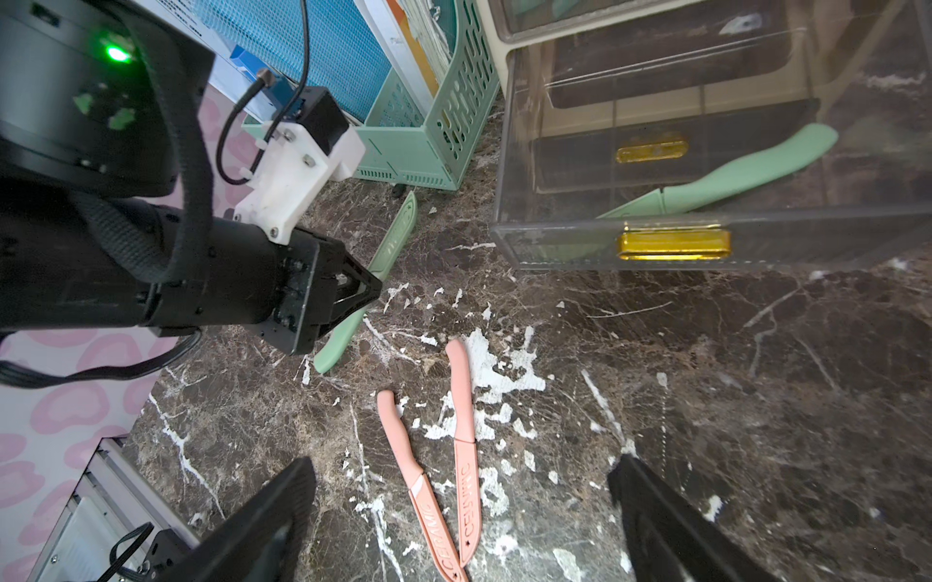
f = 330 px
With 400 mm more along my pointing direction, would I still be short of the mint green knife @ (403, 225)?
No.
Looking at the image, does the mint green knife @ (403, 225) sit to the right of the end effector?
No.
